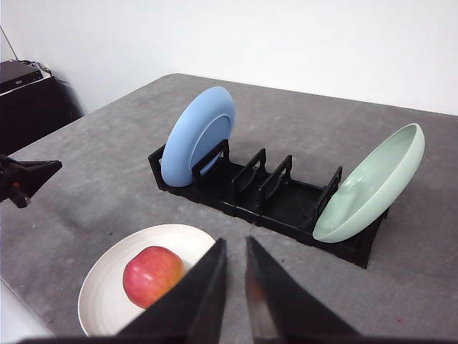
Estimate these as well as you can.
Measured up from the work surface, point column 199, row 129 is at 14.8 cm.
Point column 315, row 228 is 2.5 cm above the work surface.
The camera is 39.6 cm above the work surface.
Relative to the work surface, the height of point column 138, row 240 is 2.4 cm.
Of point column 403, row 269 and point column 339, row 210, point column 339, row 210 is higher.
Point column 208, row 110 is 16.9 cm above the work surface.
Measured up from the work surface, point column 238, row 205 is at 1.9 cm.
